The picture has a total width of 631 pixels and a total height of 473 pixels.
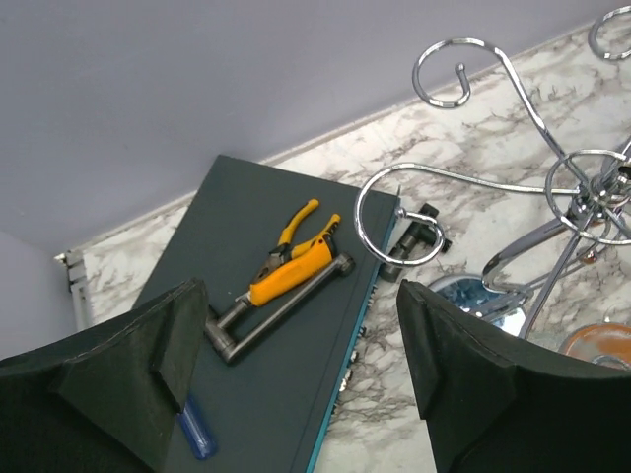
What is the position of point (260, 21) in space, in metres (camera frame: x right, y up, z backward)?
(-0.070, 0.267, -0.464)

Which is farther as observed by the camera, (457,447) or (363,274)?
(363,274)

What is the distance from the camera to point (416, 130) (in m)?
0.635

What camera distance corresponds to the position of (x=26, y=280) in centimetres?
54.1

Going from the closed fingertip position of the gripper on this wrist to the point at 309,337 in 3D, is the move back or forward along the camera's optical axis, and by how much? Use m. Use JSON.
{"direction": "forward", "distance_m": 0.313}

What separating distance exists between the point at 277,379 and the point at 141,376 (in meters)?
0.371

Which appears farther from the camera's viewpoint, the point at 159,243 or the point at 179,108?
the point at 159,243

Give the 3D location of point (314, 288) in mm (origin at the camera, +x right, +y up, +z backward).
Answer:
(-6, -57, -467)

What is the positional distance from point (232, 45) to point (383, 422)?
490 millimetres

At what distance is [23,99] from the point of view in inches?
16.58

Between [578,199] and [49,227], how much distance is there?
0.658m

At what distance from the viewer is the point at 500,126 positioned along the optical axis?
2.025 feet

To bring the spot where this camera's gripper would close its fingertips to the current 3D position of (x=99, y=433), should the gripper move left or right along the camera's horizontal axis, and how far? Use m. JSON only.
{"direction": "left", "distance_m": 0.038}

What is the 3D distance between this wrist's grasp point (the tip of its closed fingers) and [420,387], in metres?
0.055

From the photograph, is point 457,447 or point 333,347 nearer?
point 457,447

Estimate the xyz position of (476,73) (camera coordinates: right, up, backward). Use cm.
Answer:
(27.8, 29.6, -67.5)

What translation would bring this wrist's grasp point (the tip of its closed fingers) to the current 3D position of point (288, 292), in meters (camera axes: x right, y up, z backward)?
(-0.031, -0.045, -0.335)

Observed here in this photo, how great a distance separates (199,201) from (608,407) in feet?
1.862

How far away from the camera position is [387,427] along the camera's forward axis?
17.64 inches

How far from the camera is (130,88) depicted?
1.523 ft

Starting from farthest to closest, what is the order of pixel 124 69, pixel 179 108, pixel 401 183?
pixel 401 183
pixel 179 108
pixel 124 69

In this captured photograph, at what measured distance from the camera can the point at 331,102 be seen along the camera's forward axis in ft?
2.018

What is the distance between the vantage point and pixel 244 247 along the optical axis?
52.4 cm

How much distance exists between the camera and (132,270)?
58.4cm

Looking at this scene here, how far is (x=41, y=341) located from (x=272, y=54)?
49.3 cm

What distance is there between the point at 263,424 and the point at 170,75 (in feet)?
1.403

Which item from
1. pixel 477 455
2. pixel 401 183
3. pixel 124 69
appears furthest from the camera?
pixel 401 183
